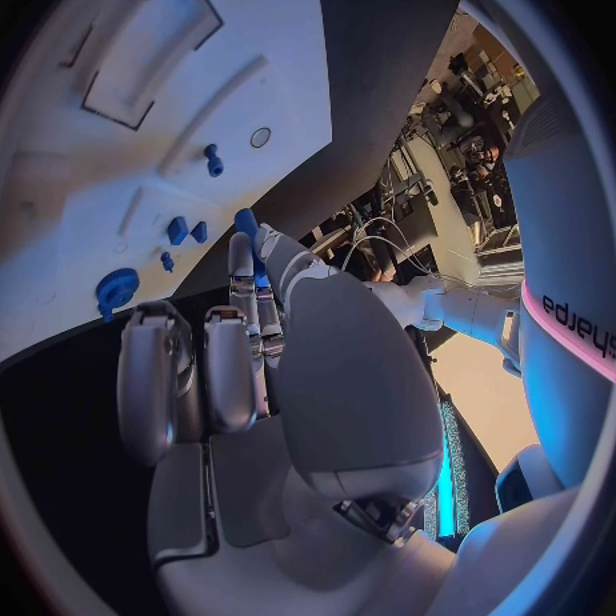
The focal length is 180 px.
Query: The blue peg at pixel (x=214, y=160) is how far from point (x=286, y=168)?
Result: Approximately 12.9 cm.
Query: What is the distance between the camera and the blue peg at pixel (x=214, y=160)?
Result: Approximately 11.5 cm.
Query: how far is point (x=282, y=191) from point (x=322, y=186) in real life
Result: Approximately 11.8 cm.
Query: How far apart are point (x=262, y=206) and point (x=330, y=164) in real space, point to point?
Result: Approximately 13.9 cm.
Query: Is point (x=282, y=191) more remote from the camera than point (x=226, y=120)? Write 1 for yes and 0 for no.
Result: 1
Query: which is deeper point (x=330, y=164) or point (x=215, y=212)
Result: Point (x=330, y=164).
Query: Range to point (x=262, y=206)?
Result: Approximately 27.8 cm.
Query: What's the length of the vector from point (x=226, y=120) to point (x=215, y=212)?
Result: Approximately 11.6 cm.
